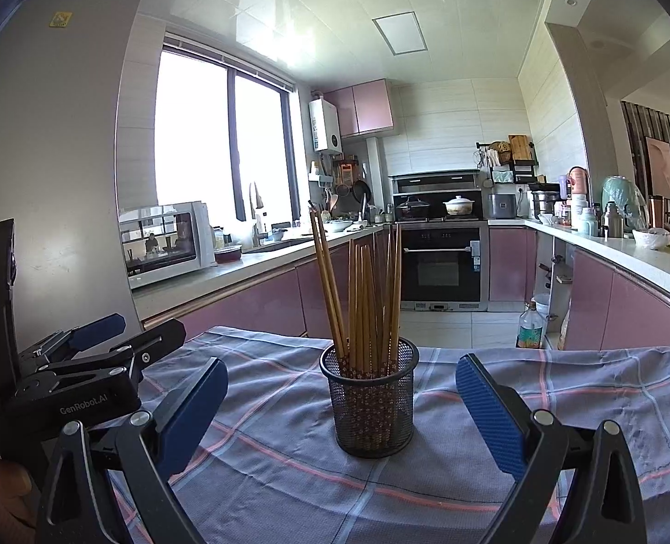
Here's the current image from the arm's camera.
How far is pixel [386, 51] away from the checked blue cloth at [270, 477]? Answer in m. Answer 'NOT_FOUND' if you can't see it. -> Best guess: 2.661 meters.
Is there an oven in view? True or false? -> True
Which is the far one, the bottle at [531, 326] or pixel [220, 485]? Answer 'NOT_FOUND' if you can't see it. -> the bottle at [531, 326]
Do you have the microwave in sight? True or false? -> True
Looking at this photo, what's the depth of pixel [208, 70]? Answer in m. -> Estimated at 1.450 meters.
Pixel [146, 251] is how far from the camera? Answer in m. -> That's 0.760 meters.
